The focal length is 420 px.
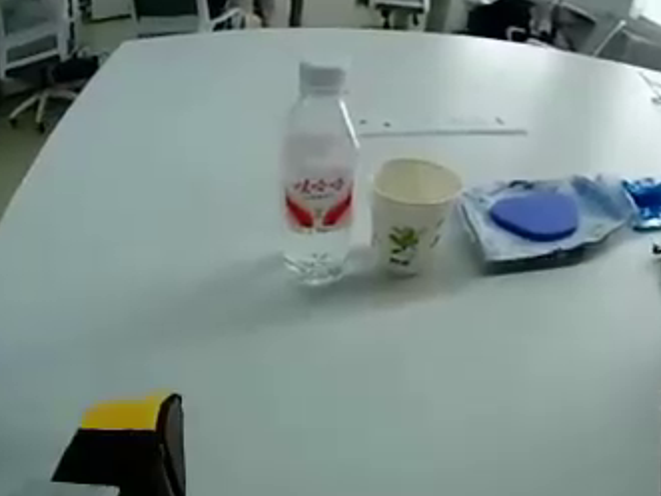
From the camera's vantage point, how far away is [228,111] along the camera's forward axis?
57.8 cm

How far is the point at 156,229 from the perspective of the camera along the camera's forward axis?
0.385 metres

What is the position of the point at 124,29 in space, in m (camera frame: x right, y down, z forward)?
(-2.217, -2.121, 3.537)

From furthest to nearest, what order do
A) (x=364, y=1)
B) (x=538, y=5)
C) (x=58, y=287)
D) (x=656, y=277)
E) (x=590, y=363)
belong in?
(x=364, y=1) → (x=538, y=5) → (x=656, y=277) → (x=58, y=287) → (x=590, y=363)

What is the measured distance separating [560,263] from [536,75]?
68.3 cm

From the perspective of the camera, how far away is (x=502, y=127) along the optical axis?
597mm

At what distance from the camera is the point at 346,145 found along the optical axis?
0.267 m

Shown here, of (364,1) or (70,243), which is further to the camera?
(364,1)

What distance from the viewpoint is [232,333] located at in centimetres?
30.5

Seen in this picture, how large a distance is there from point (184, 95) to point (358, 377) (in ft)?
1.764

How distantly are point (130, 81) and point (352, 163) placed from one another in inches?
23.76

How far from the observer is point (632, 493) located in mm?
197

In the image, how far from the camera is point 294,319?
12.49 inches

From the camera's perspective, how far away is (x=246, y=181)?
17.72 inches

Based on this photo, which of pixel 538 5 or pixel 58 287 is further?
pixel 538 5

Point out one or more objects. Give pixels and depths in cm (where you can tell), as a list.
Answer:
- blue packet [652, 201]: 43.8 cm
- big white table [332, 385]: 27.7 cm
- water bottle [322, 177]
- paper cup [414, 215]: 31.3 cm

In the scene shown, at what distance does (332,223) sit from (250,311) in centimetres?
9.5

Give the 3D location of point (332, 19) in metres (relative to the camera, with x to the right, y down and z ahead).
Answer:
(-0.043, -1.714, 2.873)
